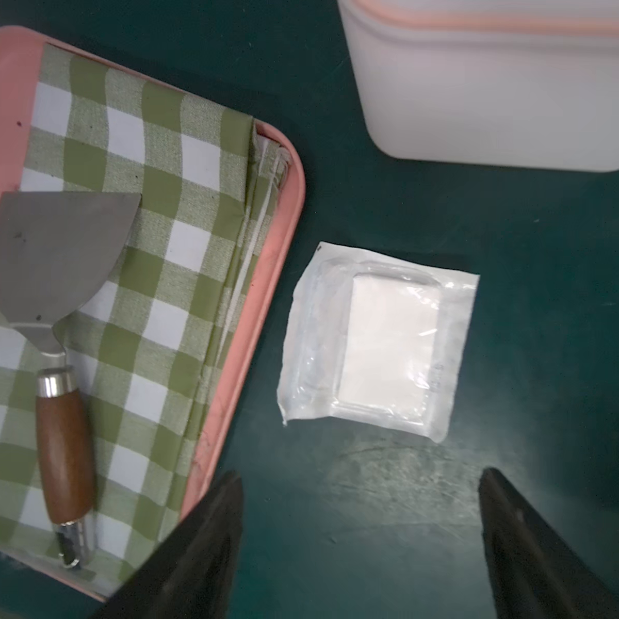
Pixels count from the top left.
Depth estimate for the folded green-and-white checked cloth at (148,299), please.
0.215 metres.
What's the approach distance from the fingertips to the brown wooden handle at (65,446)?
0.086 metres.
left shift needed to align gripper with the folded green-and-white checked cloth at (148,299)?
Yes.
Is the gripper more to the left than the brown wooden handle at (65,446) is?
No.
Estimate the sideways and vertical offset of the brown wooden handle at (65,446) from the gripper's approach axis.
Left by 0.176 metres; down by 0.078 metres.
